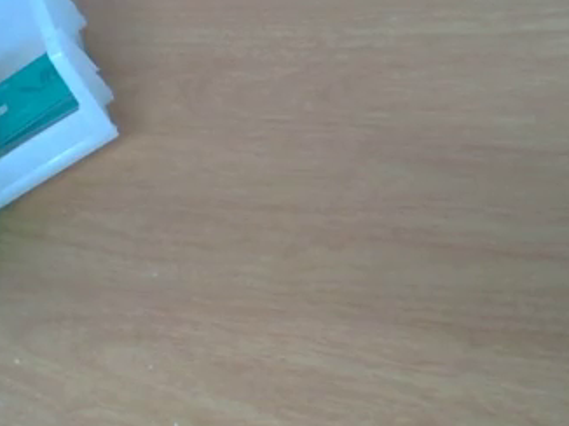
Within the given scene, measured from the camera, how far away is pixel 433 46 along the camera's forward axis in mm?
443

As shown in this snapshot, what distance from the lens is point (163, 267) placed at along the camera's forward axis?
440 mm

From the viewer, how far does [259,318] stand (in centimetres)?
40.4

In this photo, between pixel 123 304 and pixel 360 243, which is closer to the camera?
pixel 360 243

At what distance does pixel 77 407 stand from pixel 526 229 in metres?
0.286

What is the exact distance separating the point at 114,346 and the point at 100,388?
27mm

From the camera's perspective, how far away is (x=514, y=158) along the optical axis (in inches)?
15.46

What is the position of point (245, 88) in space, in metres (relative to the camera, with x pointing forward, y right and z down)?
(0.481, -0.028, -0.086)

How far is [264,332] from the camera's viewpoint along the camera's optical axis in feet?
1.307

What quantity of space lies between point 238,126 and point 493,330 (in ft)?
0.700

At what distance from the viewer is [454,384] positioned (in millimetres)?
353

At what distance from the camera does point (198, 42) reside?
0.515m

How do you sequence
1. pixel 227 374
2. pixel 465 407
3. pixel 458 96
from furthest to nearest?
1. pixel 458 96
2. pixel 227 374
3. pixel 465 407

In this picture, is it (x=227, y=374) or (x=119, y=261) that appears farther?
(x=119, y=261)

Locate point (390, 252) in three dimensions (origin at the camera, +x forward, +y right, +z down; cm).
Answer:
(39.4, 5.9, 2.3)

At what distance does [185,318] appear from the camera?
42.0cm

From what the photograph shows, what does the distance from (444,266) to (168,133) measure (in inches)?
8.55

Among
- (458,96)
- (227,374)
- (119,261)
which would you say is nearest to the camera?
(227,374)

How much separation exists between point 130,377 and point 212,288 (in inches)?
2.95

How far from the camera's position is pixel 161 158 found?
47.9 cm

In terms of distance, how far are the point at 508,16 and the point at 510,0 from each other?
12mm

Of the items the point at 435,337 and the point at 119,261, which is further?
the point at 119,261

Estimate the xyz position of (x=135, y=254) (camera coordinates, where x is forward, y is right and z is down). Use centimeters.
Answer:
(45.2, -10.0, 2.8)
